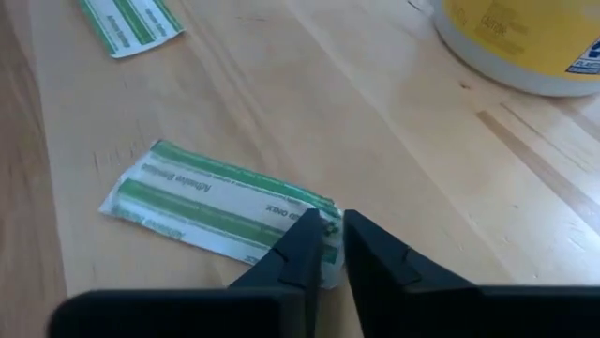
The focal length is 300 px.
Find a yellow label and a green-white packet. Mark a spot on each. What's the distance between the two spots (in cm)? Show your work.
Yellow label: at (540, 33), depth ≈ 13.2 cm
Green-white packet: at (219, 207), depth ≈ 11.3 cm
Gap in the image plane ≈ 15.4 cm
Depth gap = 13.2 - 11.3 = 1.9 cm
Total distance = sqrt(gap in the image plane^2 + depth gap^2) = sqrt(15.4^2 + 1.9^2) = 15.5 cm
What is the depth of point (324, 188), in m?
0.123
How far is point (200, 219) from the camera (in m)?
0.111
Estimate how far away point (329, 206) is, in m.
0.115
